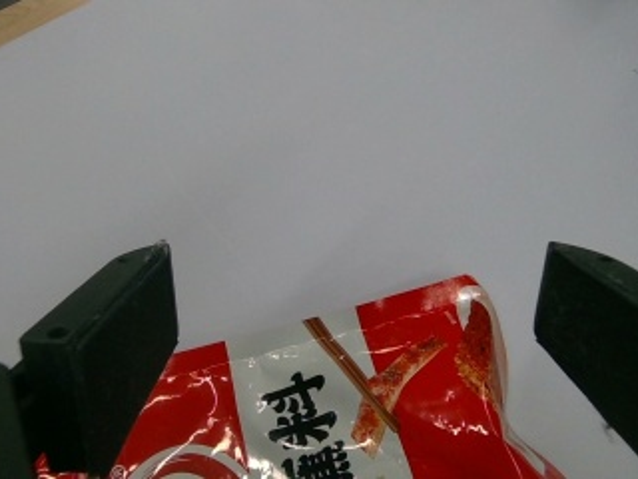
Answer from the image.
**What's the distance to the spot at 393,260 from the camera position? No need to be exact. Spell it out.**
twenty-one centimetres

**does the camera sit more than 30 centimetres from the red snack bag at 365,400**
nope

